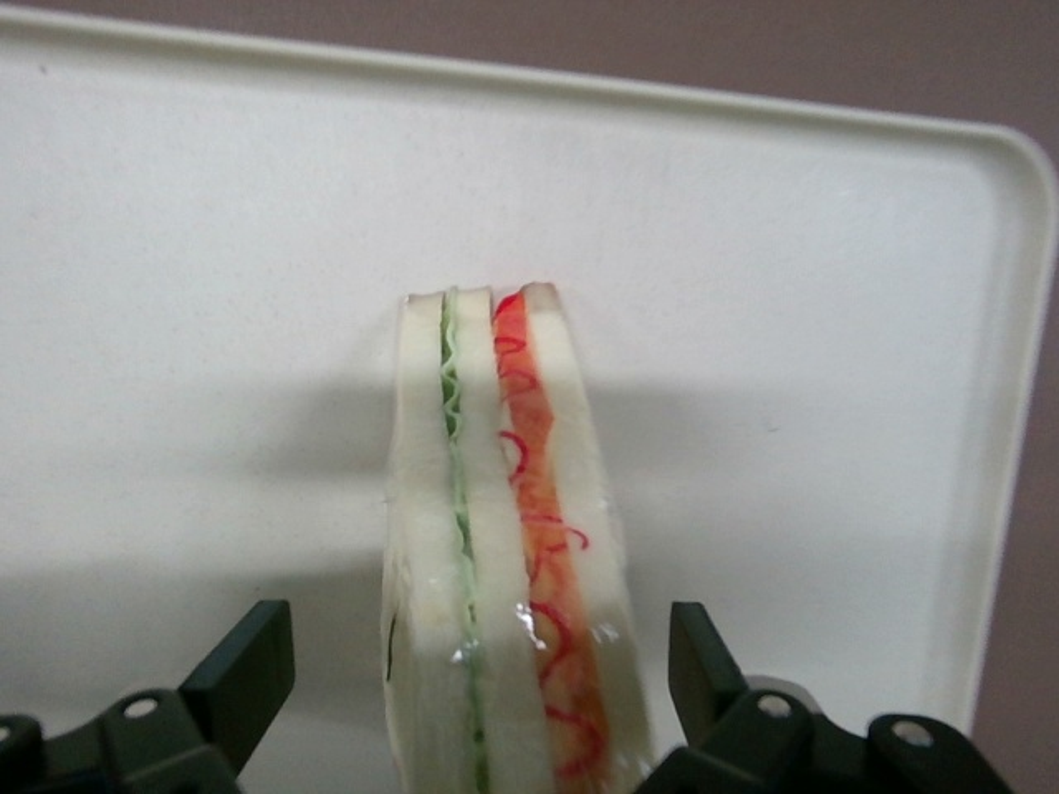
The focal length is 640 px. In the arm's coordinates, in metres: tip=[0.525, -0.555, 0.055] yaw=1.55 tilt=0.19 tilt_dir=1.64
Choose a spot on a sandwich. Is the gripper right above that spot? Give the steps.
Sandwich: at (480, 546)
Where the gripper would land: (486, 611)
Offset right in the image ~ -0.003 m
Offset up in the image ~ 0.023 m
Image right, in the arm's axes = (cos(yaw), sin(yaw)) = (cos(1.55), sin(1.55)) = (0.021, 1.000)
Image up, in the arm's axes = (-sin(yaw), cos(yaw)) = (-1.000, 0.021)
Move = offset right * image right + offset up * image up = -0.003 * (0.021, 1.000) + 0.023 * (-1.000, 0.021) = (-0.023, -0.003) m
Goal = tip + move = (0.525, -0.555) + (-0.023, -0.003) = (0.502, -0.558) m
Length of the move = sqrt((-0.023)**2 + (-0.003)**2) = 0.023 m
Lined up (within 0.02 m)? 0.023 >= 0.02, so no
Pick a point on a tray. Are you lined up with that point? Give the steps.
Tray: at (184, 248)
Where the gripper would land: (486, 611)
Offset right in the image ~ -0.079 m
Offset up in the image ~ 0.094 m
Image right, in the arm's axes = (cos(yaw), sin(yaw)) = (cos(1.55), sin(1.55)) = (0.021, 1.000)
Image up, in the arm's axes = (-sin(yaw), cos(yaw)) = (-1.000, 0.021)
Move = offset right * image right + offset up * image up = -0.079 * (0.021, 1.000) + 0.094 * (-1.000, 0.021) = (-0.096, -0.077) m
Goal = tip + move = (0.525, -0.555) + (-0.096, -0.077) = (0.429, -0.632) m
Length of the move = sqrt((-0.096)**2 + (-0.077)**2) = 0.123 m
Lined up (within 0.02 m)? 0.123 >= 0.02, so no
